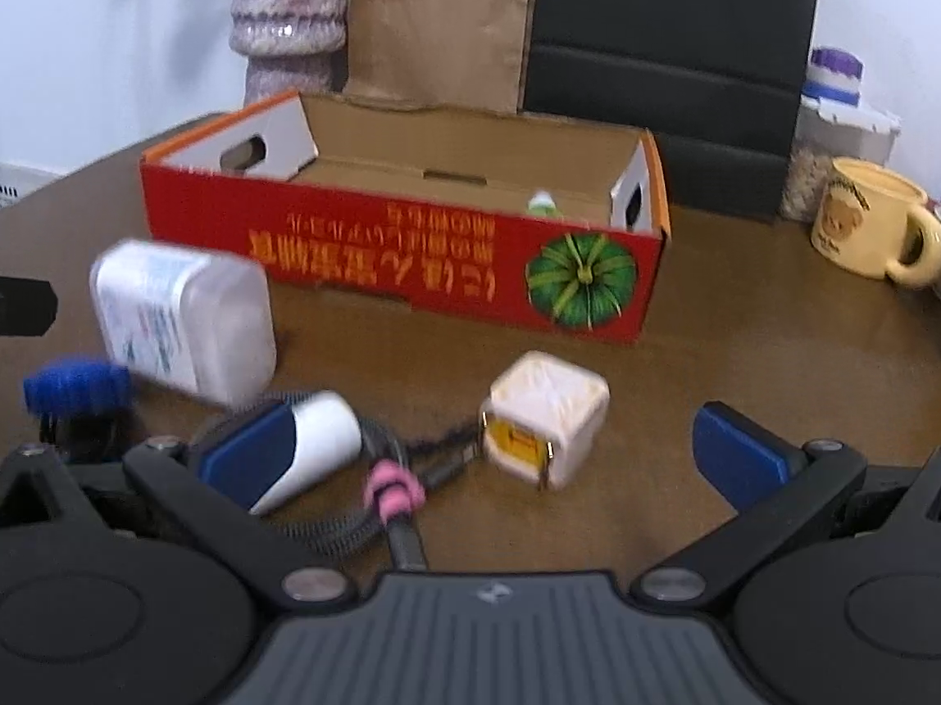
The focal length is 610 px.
Which is farther away in this picture, the box or the cube?
Answer: box
What would you say the width of the cube is? Measure in cm. Leave out the unit.
Answer: 4.9
What's the spatial distance between the cube seen at (549, 421) and the box seen at (406, 257)? Measure in cm. Leave out the unit.
Answer: 14.6
